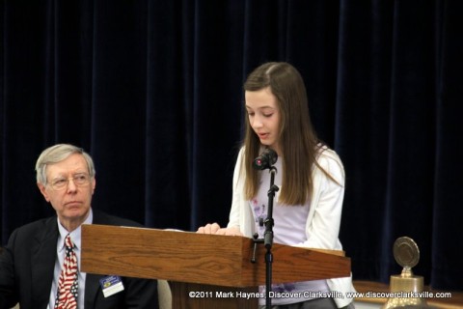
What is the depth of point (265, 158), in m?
4.891
